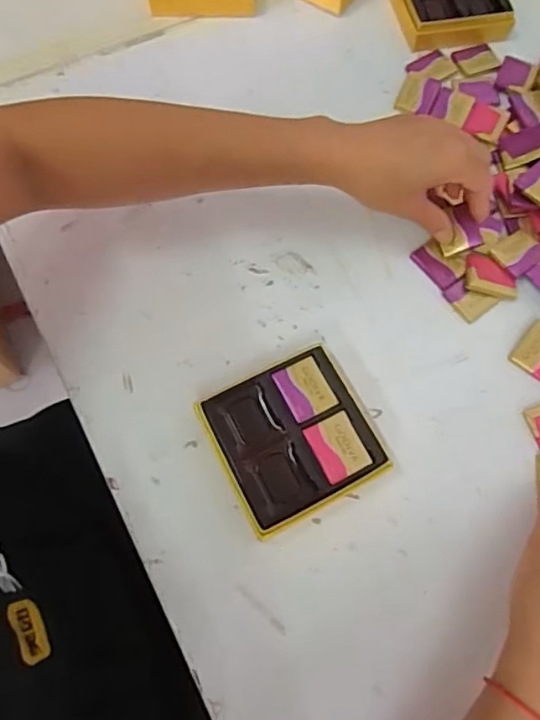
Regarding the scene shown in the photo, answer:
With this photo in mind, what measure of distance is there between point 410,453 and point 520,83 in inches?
14.34

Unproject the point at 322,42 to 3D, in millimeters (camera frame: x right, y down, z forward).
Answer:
(50, -305, 547)

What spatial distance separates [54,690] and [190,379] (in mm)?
251

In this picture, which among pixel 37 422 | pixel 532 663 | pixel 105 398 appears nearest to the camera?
pixel 532 663

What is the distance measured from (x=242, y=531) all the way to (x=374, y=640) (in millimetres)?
106

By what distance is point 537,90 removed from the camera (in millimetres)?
510

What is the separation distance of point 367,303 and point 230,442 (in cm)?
15.2

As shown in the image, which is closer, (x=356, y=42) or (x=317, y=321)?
(x=317, y=321)

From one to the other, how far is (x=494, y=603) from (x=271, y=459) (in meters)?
0.17

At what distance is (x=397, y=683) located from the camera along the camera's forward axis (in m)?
0.35

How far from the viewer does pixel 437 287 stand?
44.7 centimetres

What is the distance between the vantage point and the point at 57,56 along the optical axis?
1.765ft

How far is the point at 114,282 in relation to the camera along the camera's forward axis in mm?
453

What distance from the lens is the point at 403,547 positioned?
1.275 feet

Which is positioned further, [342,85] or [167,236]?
[342,85]

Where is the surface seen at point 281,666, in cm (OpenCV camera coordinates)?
(0.7, 18.6, 36.1)

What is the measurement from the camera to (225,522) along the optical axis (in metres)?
0.39

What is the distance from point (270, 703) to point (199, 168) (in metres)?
0.34

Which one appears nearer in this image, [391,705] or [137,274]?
[391,705]

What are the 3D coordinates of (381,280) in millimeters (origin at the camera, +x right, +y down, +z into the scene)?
(88, -63, 451)

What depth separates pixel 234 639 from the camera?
1.201 ft

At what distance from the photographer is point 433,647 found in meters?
0.36

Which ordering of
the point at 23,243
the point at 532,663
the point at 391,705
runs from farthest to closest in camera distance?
the point at 23,243
the point at 391,705
the point at 532,663
